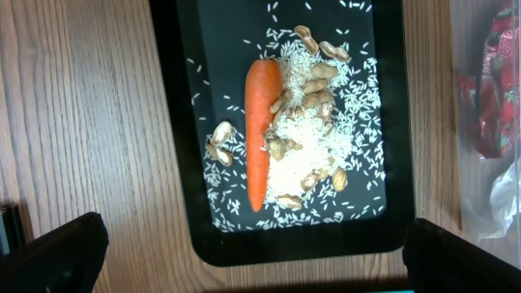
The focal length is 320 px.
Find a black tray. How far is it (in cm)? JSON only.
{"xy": [369, 235], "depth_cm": 29.5}
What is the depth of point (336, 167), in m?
0.287
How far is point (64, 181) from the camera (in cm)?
30.9
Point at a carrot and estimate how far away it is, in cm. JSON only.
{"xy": [265, 81], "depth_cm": 25.5}
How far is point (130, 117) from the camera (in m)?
0.294
